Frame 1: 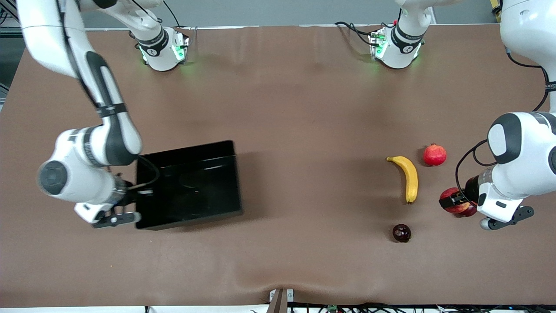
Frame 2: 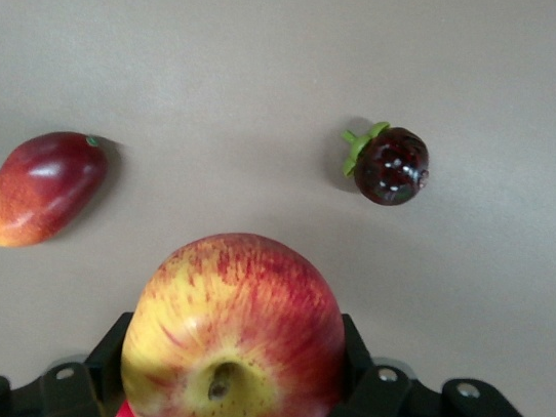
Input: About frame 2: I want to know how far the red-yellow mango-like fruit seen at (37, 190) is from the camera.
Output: I'd estimate 293 mm.
